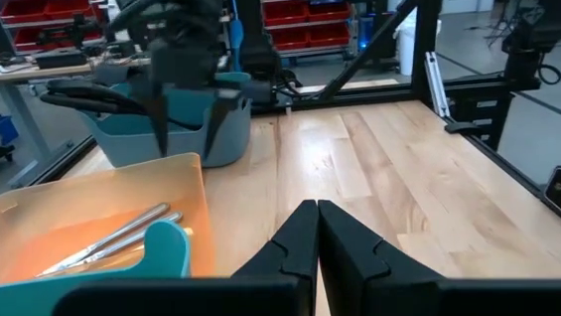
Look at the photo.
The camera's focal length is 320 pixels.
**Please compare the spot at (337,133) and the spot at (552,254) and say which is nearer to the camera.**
spot at (552,254)

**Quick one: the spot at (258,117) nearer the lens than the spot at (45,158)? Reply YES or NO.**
YES.

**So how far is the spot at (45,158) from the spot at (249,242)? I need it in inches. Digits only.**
126.5

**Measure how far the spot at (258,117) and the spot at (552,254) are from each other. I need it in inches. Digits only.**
22.9

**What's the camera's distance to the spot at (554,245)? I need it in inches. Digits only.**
13.2

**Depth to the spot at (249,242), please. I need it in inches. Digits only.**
15.3

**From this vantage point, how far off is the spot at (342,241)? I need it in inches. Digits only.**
2.9

